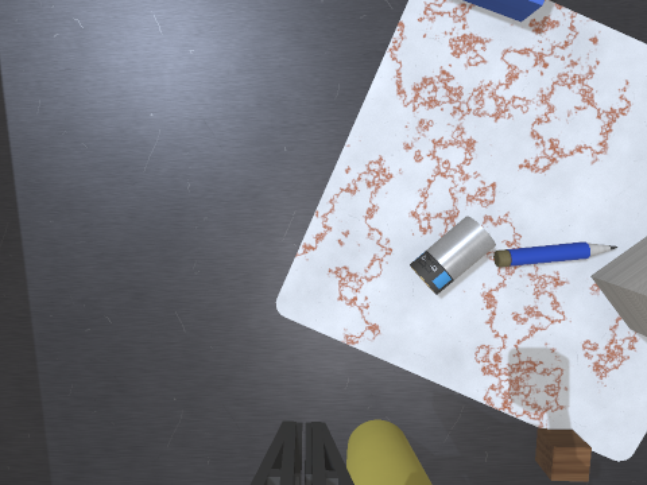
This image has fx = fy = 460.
1. So how far away from us is the marker located at (549, 253) in this picture? Answer in m. Round it. Digits only.
0.38
2. What distance separates the point at (556, 315) from the camera? Answer in m. Round it. Digits only.
0.41
3. Camera-to-battery located at (453, 255) range? Answer in m. Round it. Digits only.
0.36
